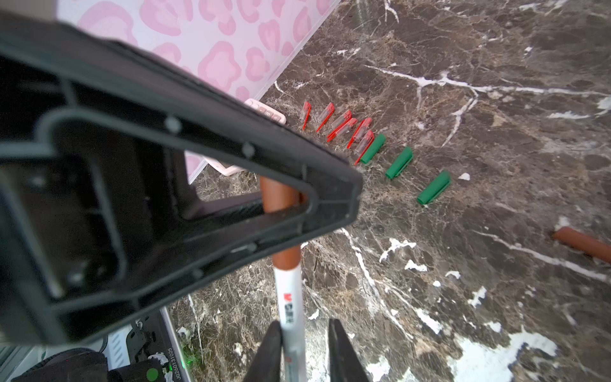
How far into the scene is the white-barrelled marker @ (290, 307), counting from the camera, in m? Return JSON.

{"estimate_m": 0.080}

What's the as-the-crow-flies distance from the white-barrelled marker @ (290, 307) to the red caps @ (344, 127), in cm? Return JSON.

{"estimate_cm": 28.2}

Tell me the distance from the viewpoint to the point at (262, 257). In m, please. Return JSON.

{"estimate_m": 0.061}

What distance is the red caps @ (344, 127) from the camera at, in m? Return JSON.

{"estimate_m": 0.321}

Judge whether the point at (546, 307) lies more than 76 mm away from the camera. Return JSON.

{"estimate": true}

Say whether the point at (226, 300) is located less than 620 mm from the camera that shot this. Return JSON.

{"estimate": true}

